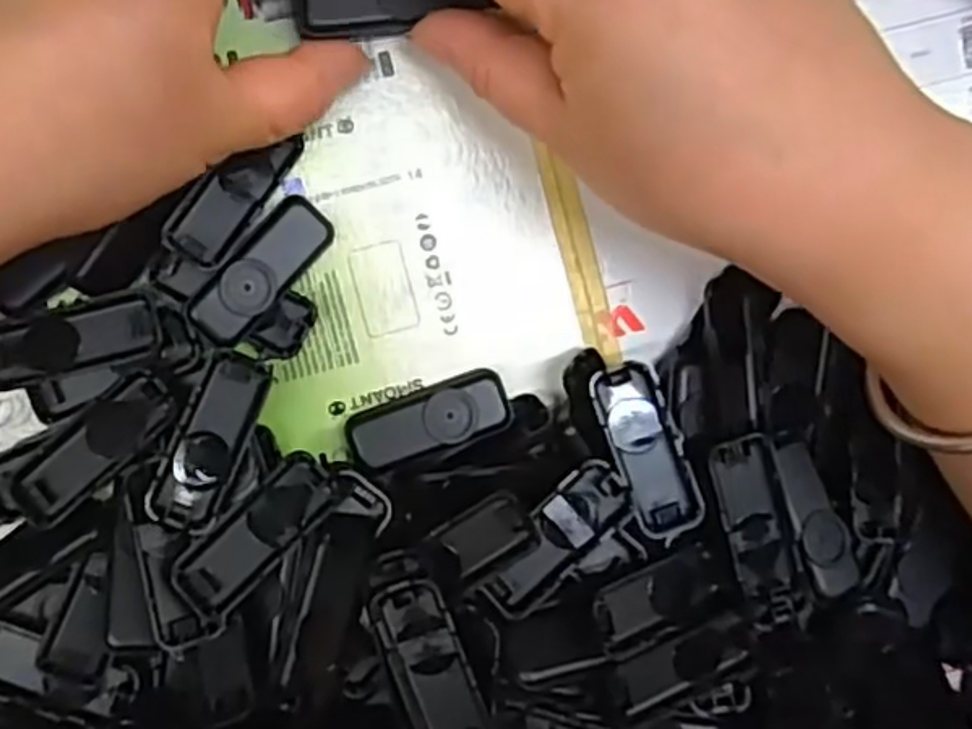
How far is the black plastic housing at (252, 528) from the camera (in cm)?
24.3
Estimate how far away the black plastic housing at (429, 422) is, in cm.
26.3
